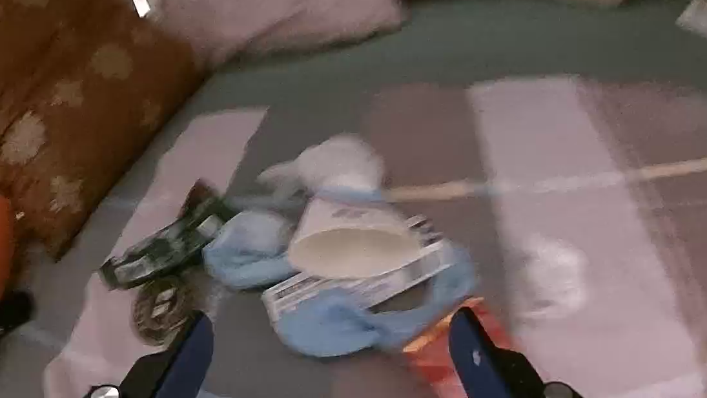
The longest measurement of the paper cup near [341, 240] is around 8.5 centimeters.
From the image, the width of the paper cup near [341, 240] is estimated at 5.3 centimeters.
